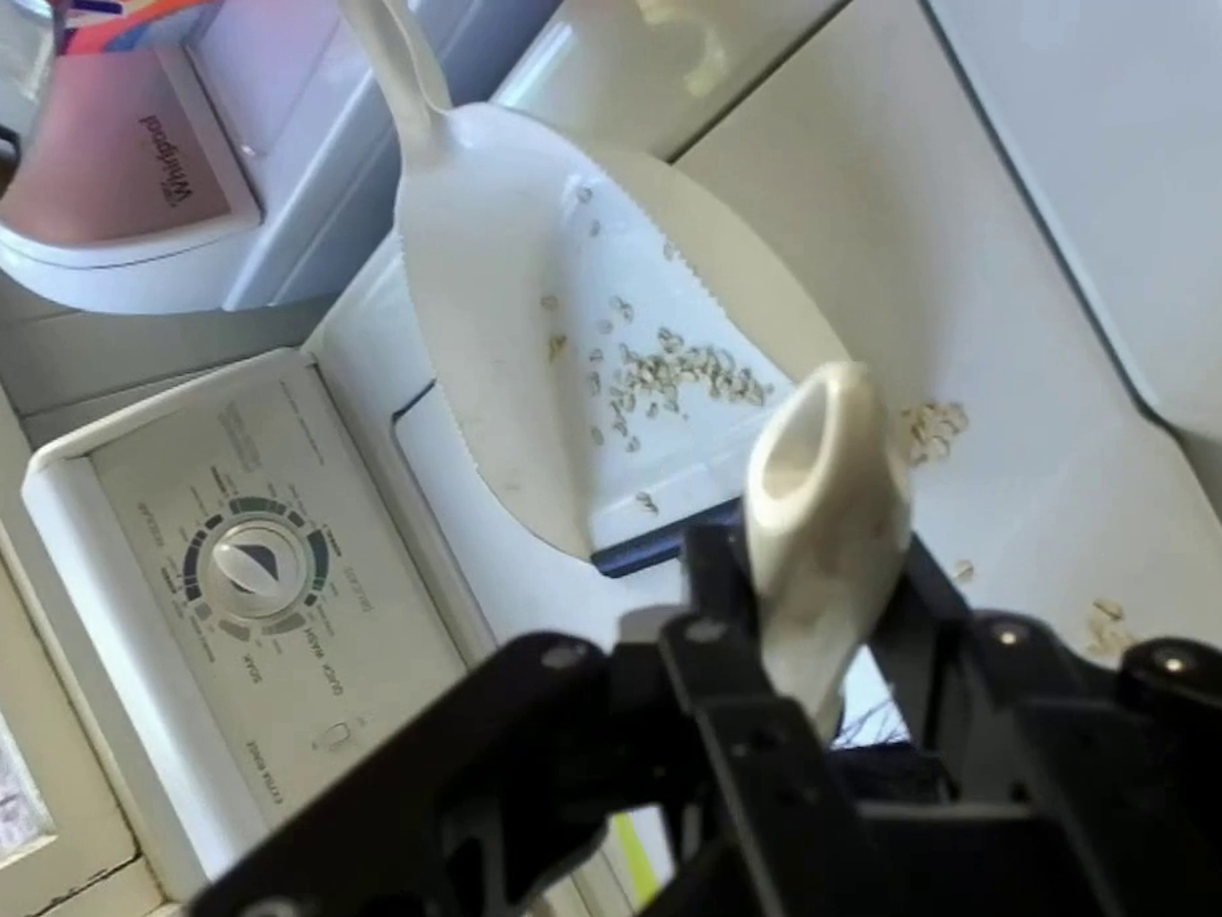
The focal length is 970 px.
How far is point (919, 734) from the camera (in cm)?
14.3
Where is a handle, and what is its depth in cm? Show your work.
Pixel: (825, 532)
Edges: (749, 558), (909, 543)
Apparent span = √((909 - 749)² + (558 - 543)²) = 161 px
Actual span ≈ 2.5 cm
Depth = focal length · actual span / apparent span = 970 · 2.5 / 161 = 15.1 cm
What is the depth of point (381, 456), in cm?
67.1
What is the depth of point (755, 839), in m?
0.082
